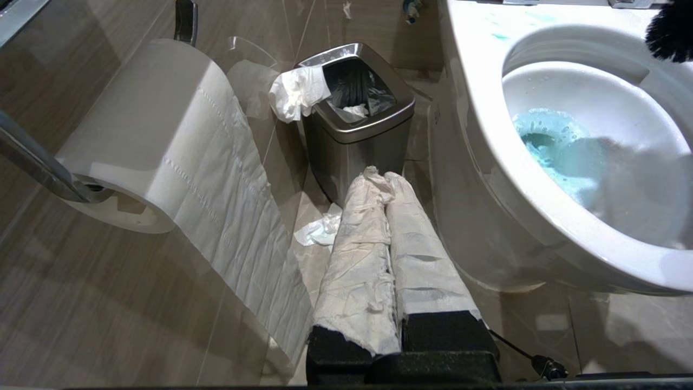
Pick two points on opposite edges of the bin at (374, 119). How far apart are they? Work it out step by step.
Physical size ≈ 22.6 cm
Opposite edges: (305, 132), (413, 113)
Size in the image = √((413 - 305)² + (132 - 113)²) = 110 px
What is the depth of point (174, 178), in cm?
21.0
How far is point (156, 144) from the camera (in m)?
0.203
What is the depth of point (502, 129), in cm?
46.1
